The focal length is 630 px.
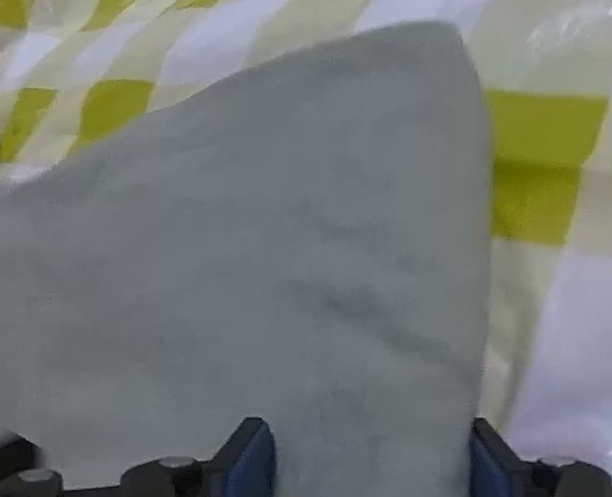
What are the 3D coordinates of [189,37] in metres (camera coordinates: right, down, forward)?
(-0.063, -0.113, 0.325)

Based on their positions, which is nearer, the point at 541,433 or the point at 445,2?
the point at 541,433

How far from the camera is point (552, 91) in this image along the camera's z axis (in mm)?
186

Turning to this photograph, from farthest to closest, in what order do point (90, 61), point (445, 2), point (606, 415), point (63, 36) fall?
point (63, 36)
point (90, 61)
point (445, 2)
point (606, 415)

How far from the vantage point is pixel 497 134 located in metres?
0.190

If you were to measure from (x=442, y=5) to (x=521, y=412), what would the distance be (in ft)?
0.529

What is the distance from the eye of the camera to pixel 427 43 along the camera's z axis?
169 mm

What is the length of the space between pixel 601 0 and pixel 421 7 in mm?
73

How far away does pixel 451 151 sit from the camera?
6.15 inches

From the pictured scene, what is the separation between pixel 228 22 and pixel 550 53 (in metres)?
0.177

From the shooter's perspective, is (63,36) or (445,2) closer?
(445,2)

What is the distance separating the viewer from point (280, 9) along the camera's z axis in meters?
0.296

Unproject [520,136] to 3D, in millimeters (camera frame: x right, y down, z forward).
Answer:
(65, -34, 184)

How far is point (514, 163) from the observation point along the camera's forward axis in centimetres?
18.1

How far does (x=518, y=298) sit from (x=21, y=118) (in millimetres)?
366

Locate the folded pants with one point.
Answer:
[265,255]

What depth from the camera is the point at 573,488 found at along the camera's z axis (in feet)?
0.265

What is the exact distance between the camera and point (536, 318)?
0.153 meters
